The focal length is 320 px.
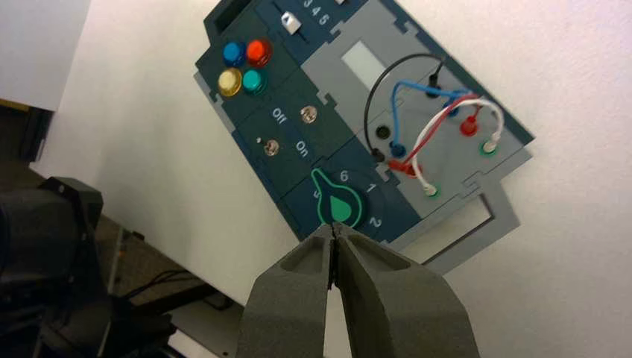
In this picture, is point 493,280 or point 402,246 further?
point 493,280

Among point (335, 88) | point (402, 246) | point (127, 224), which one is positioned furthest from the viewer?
point (127, 224)

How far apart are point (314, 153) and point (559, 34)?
0.914ft

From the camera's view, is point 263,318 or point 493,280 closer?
point 263,318

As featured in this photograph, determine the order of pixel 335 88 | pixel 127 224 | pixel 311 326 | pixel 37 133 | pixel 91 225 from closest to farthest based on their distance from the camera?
pixel 311 326, pixel 335 88, pixel 91 225, pixel 127 224, pixel 37 133

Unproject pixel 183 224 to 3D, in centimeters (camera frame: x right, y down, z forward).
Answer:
(-20.6, 7.5, 49.7)

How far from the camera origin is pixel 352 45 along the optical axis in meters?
0.32

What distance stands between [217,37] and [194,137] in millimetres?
174

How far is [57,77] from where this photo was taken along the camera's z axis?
62.4 cm

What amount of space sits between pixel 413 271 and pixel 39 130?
81.5cm

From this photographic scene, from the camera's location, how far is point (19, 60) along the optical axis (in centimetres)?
56.5

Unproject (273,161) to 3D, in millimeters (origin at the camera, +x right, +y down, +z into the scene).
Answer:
(-44, -17, 338)

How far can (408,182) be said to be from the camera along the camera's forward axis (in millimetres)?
283

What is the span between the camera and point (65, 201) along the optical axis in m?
0.41

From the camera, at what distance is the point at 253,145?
1.146 ft

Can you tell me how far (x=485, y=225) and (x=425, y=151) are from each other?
0.08 m

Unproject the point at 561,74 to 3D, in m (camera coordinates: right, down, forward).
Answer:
(0.250, -0.104, 0.319)

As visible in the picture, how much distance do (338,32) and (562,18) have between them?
9.04 inches

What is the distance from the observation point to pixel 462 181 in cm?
26.6

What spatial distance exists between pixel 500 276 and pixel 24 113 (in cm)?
90.4

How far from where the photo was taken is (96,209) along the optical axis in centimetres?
43.9

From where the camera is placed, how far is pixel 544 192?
0.32 metres

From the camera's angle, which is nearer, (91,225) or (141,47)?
(91,225)
